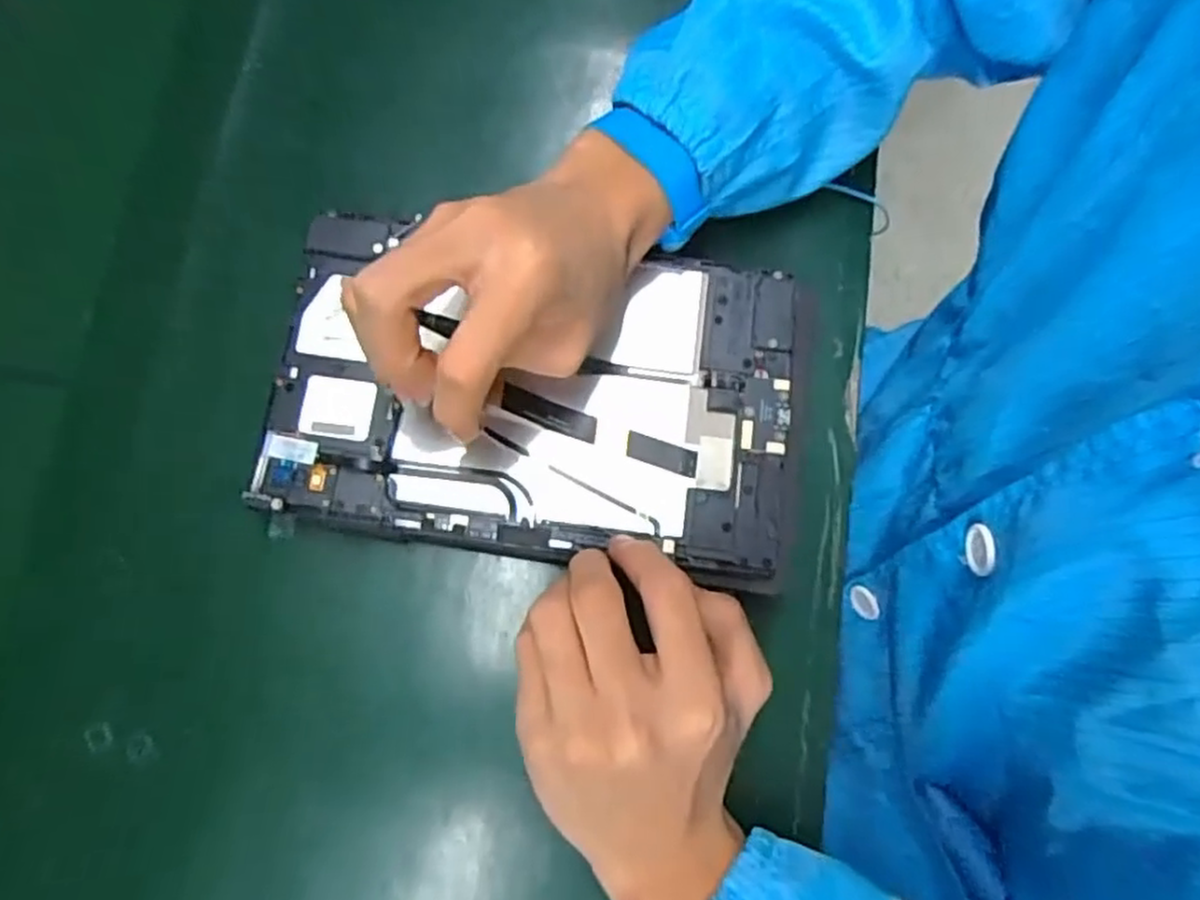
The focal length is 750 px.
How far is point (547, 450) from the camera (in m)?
0.346
